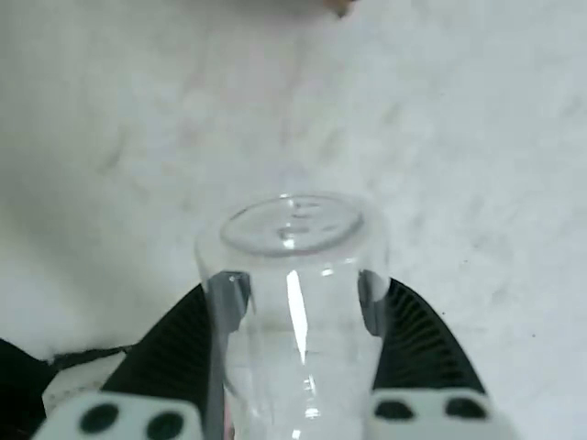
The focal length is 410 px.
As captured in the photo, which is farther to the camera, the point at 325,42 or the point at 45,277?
the point at 45,277

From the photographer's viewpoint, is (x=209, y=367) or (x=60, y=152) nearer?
(x=209, y=367)

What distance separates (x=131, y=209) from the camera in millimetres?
202

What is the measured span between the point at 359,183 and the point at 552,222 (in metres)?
0.095

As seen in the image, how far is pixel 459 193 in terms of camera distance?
0.193 meters

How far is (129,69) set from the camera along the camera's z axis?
175 millimetres

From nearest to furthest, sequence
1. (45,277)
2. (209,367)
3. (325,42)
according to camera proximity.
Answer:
1. (209,367)
2. (325,42)
3. (45,277)

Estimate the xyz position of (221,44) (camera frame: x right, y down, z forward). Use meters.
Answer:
(-0.033, -0.072, 0.170)

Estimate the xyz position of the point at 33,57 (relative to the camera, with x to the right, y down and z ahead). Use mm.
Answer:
(-113, -69, 174)

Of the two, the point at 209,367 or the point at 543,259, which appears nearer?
the point at 209,367

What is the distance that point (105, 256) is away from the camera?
8.46 inches

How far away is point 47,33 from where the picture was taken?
170 mm

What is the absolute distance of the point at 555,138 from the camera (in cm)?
18.1

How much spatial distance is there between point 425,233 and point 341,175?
5.1 centimetres

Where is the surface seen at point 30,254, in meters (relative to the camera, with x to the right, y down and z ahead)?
(-0.141, 0.018, 0.215)

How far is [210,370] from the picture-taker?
92 mm

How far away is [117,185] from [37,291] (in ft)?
0.276

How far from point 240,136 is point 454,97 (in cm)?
9.4

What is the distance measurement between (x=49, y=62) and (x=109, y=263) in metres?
0.099

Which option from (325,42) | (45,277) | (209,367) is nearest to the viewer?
(209,367)

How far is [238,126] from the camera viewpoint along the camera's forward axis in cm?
18.4

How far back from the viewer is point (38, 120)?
0.185m

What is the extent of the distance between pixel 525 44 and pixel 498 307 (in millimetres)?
130
